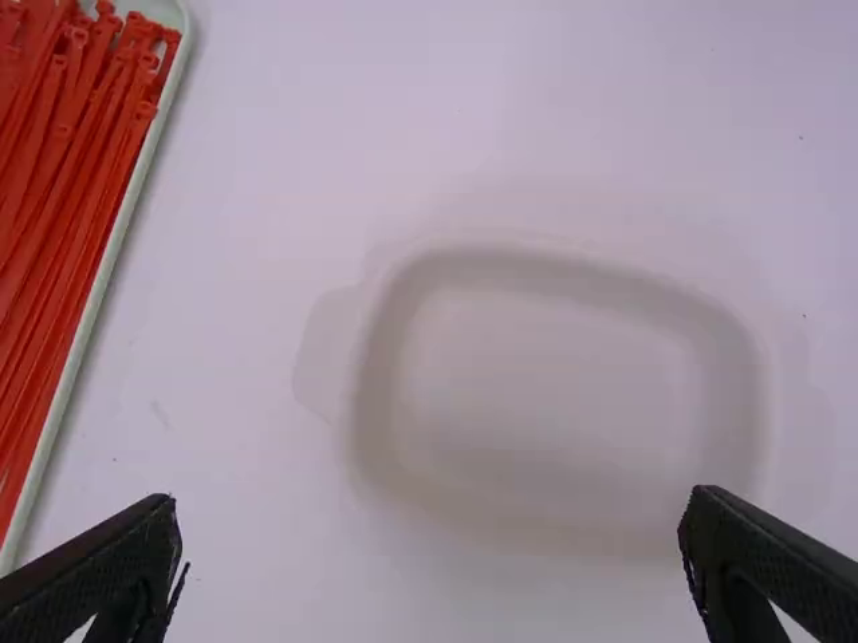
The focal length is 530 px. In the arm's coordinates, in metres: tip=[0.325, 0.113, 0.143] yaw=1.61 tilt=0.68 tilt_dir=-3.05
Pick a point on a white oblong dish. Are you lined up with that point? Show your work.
White oblong dish: pixel (550, 389)
Where the gripper would land if lowered straight down: (449, 474)
Error right in the picture ≈ 0.053 m
Error up in the picture ≈ 0.043 m
Picture right, in the arm's axes = (cos(yaw), sin(yaw)) = (cos(1.61), sin(1.61)) = (-0.039, 0.999)
Picture up, in the arm's axes = (-sin(yaw), cos(yaw)) = (-0.999, -0.039)
Move = error right * picture right + error up * picture up = 0.053 * (-0.039, 0.999) + 0.043 * (-0.999, -0.039) = (-0.045, 0.051) m
New position = tip + move = (0.325, 0.113) + (-0.045, 0.051) = (0.280, 0.164) m
Distance to move = sqrt((-0.045)^2 + 0.051^2) = 0.068 m
Lined up (within 0.02 m)? 0.068 >= 0.02, so no
